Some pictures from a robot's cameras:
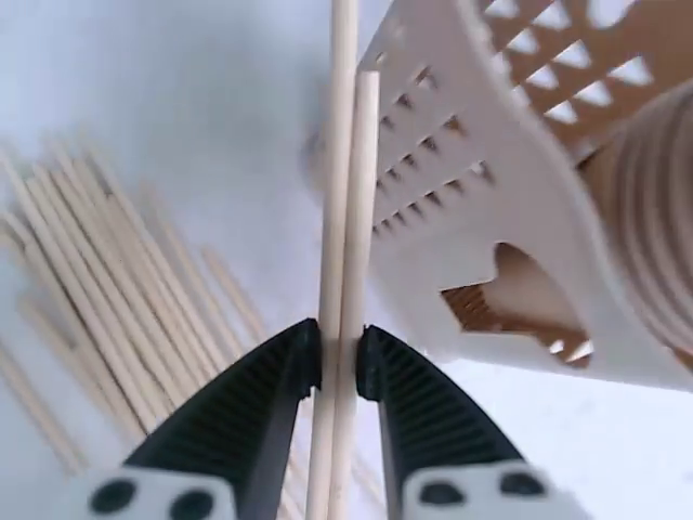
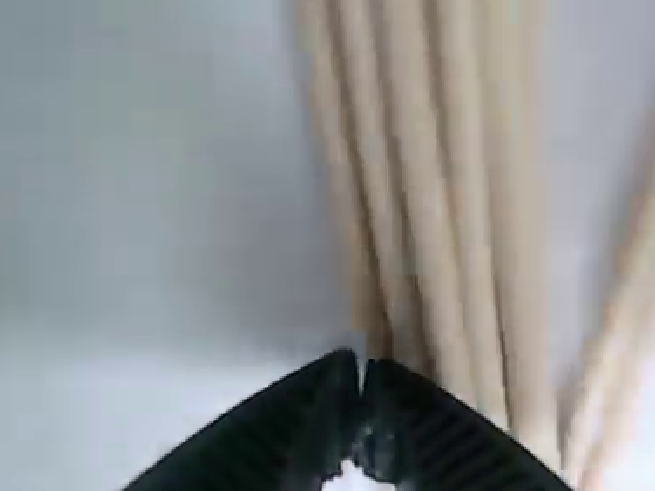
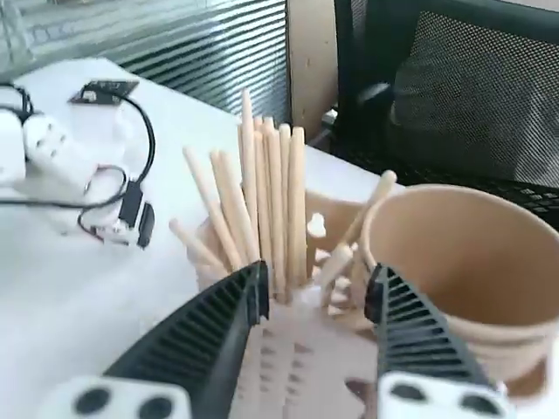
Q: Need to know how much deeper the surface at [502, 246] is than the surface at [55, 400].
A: Looks like 10.5 cm.
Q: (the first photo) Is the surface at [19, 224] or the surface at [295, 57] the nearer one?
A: The surface at [19, 224] is closer.
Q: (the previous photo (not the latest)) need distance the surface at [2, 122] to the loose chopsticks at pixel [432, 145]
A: 6.8 cm
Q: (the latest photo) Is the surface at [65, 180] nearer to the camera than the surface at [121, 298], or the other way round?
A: The surface at [65, 180] is closer to the camera.
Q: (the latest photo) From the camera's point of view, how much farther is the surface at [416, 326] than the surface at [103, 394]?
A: 2.4 cm.
